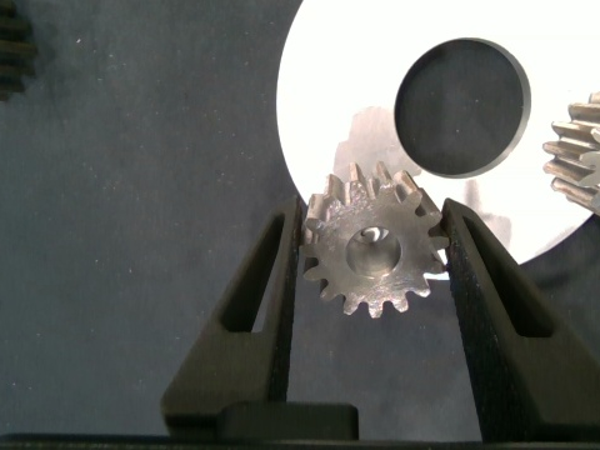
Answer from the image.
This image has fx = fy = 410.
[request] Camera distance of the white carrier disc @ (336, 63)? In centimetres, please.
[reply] 14.5
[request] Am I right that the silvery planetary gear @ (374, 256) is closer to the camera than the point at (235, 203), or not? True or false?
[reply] True
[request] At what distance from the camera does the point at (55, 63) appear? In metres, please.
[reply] 0.162
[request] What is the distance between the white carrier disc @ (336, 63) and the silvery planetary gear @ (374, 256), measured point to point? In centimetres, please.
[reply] 7.3
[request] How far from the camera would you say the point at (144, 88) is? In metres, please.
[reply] 0.161
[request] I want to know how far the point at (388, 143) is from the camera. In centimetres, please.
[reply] 15.1
